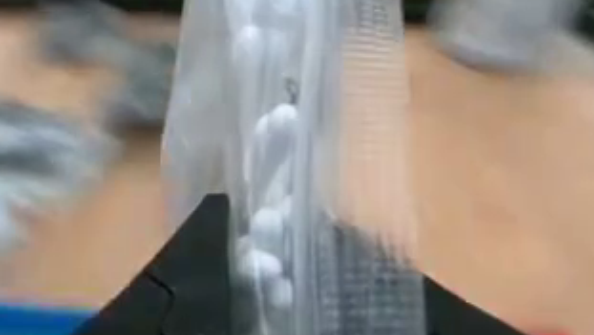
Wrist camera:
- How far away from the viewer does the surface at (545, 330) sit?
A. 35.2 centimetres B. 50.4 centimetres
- A
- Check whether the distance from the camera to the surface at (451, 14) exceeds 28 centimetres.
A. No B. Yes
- B
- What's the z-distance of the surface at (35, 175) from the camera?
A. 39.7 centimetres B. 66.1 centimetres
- A
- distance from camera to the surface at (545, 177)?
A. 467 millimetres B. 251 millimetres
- A
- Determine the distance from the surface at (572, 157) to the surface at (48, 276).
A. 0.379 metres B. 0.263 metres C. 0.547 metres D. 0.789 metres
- A
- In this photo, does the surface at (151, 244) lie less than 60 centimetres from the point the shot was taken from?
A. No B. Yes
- B
